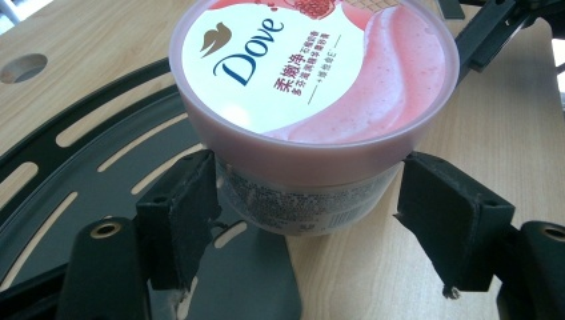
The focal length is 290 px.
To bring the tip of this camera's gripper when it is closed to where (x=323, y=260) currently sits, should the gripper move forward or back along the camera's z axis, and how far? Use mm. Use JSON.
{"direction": "forward", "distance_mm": 69}

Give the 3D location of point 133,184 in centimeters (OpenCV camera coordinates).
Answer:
(-11.5, 1.9, 22.2)

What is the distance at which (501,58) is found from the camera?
0.898 feet

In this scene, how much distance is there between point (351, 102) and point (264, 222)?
5.7 centimetres

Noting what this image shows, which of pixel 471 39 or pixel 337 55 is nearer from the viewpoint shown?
pixel 337 55

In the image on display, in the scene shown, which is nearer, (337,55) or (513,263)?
(513,263)

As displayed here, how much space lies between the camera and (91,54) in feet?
1.056

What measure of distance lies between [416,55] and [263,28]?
0.152ft

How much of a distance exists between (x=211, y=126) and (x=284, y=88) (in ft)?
0.073

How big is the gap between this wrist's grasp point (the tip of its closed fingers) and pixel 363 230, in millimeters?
98

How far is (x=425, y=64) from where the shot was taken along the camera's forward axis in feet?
0.268

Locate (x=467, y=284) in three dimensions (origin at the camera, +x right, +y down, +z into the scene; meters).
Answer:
(0.047, 0.031, 0.072)

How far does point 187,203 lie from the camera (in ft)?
0.244

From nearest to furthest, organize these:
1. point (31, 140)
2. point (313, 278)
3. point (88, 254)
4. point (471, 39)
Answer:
point (88, 254), point (471, 39), point (313, 278), point (31, 140)

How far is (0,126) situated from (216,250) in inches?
9.90

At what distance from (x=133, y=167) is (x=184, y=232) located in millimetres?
184

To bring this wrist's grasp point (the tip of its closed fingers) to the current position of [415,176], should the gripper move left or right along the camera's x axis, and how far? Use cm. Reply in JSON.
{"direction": "right", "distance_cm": 3.1}

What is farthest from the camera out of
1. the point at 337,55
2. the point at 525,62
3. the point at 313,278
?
the point at 525,62

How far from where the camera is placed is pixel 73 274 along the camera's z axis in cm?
5.3

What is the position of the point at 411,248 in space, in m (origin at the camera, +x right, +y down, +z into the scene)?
(0.081, 0.056, 0.183)

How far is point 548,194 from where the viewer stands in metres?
0.197

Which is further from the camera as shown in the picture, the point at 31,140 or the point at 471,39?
the point at 31,140

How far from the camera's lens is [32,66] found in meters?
0.323

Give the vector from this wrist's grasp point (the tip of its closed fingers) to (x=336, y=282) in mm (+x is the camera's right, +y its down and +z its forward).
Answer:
(23, 66, 62)

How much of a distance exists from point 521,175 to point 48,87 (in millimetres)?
431

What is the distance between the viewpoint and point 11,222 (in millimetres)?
208

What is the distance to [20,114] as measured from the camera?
277 mm
